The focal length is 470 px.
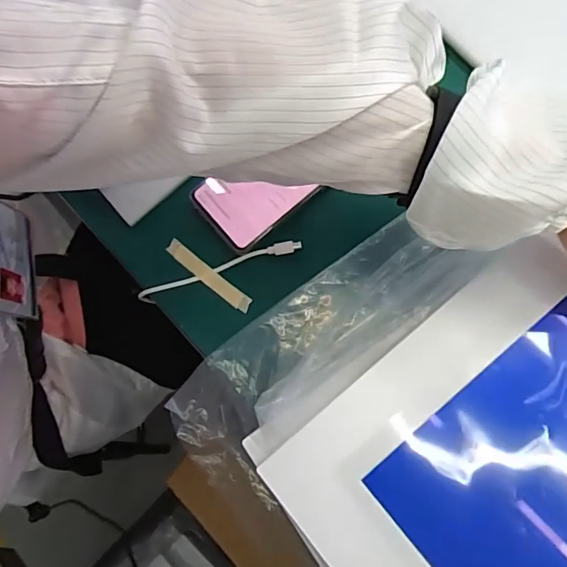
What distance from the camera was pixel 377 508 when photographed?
0.301m

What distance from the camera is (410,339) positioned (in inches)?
12.80

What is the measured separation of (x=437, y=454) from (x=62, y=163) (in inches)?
11.27

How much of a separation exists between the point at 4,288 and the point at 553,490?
0.418m

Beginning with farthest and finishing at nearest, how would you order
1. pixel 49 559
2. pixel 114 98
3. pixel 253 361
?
pixel 49 559, pixel 253 361, pixel 114 98

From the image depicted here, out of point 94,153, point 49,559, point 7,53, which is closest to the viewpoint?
point 7,53

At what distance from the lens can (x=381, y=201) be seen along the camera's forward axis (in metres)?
0.379

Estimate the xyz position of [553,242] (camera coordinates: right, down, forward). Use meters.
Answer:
(0.190, -0.029, 0.327)

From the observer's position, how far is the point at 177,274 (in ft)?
1.269

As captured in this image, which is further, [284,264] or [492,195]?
[284,264]

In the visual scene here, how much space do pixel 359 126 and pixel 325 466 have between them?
215 millimetres

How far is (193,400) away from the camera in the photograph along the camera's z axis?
36.3 centimetres

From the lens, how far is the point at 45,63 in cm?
19.1

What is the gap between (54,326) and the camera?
0.538m

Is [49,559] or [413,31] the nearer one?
[413,31]

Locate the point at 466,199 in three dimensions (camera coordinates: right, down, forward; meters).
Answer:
(0.091, -0.042, 0.231)

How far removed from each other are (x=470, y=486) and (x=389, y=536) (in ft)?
0.206

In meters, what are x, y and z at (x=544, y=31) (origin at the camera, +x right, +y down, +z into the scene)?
(0.249, -0.240, 0.443)

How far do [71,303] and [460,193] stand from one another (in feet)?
1.595

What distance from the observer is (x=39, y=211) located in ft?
1.839

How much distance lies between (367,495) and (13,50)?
0.305 metres

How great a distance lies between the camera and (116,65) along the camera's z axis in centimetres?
20.4
